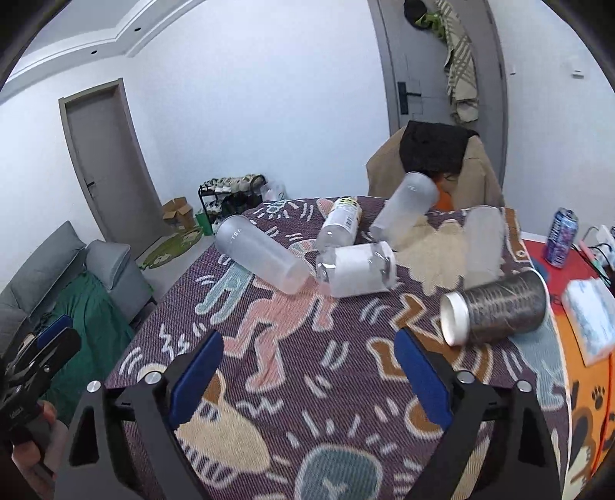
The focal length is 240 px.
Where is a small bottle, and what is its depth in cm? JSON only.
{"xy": [340, 223], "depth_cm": 39.5}
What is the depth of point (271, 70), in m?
1.30
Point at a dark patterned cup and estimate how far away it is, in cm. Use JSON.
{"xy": [496, 312], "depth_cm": 19.3}
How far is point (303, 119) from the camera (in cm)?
151.2
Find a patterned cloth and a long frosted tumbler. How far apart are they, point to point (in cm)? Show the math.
Patterned cloth: at (308, 385), depth ≈ 24.3 cm
Long frosted tumbler: at (261, 260), depth ≈ 37.1 cm
Gap across the image ≈ 16.0 cm
Depth gap = 37.1 − 24.3 = 12.8 cm
Straight-line distance = √(gap across the image² + depth gap²) = √(16.0² + 12.8²) = 20.5 cm
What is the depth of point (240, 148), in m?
1.81
